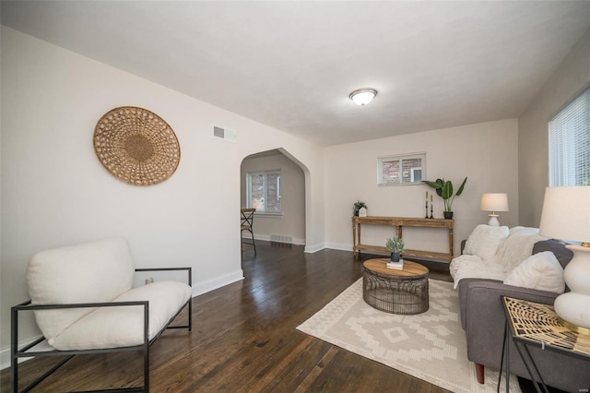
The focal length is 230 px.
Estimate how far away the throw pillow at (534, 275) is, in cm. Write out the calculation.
Edges: (505, 277), (565, 287)
Real size ≈ 37.9 cm
Size in the image = √((565 - 505)² + (287 - 277)²) = 61 px
Depth = focal length · real size / size in the image = 230 · 37.9 / 61 = 142.9 cm
